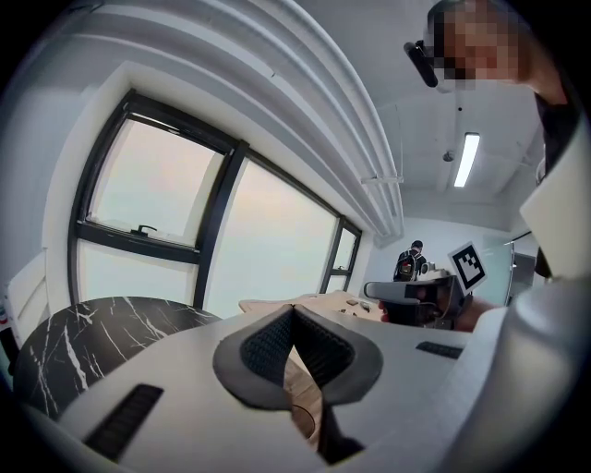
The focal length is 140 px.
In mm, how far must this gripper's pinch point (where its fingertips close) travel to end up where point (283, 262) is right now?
1358

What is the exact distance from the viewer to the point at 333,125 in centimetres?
76.4

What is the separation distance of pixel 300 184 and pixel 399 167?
2.634 m

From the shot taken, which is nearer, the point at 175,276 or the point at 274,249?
the point at 175,276

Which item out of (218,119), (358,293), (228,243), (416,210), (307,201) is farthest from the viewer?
(416,210)

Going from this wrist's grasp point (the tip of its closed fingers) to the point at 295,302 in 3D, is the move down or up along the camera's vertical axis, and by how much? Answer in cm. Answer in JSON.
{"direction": "down", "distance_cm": 42.4}

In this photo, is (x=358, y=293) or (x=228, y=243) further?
(x=358, y=293)

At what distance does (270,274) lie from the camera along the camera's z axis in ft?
4.429

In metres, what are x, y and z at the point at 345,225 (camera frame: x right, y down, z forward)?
(0.838, -0.175, 2.124)

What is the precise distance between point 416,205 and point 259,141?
3.826 meters

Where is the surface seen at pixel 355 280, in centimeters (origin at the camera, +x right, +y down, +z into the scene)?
(118.0, 81.4, 241.7)

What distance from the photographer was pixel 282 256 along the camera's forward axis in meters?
1.424

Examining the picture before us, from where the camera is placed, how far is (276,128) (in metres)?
0.782

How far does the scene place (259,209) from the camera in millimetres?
1191

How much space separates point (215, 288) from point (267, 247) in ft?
1.891

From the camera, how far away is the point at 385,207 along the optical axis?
1.779 m

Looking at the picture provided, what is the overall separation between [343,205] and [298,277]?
40.84 inches

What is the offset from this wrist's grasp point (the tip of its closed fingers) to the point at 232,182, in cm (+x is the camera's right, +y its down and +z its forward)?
(-42.8, -43.2, 77.8)

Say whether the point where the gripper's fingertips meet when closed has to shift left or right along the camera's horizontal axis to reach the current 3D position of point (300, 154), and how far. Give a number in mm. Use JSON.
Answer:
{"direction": "right", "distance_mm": 50}

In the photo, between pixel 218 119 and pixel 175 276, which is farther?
pixel 175 276

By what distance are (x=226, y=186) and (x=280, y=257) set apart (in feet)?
2.753

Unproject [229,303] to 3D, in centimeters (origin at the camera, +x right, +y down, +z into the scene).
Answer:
(-55.5, 58.5, 109.7)

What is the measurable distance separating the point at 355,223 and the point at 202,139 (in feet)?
7.568

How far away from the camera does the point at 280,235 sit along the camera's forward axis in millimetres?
1374

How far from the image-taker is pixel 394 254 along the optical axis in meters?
2.867

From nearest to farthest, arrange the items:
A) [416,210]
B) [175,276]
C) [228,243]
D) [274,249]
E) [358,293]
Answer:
[175,276] < [228,243] < [274,249] < [358,293] < [416,210]

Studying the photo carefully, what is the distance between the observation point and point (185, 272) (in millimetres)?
814
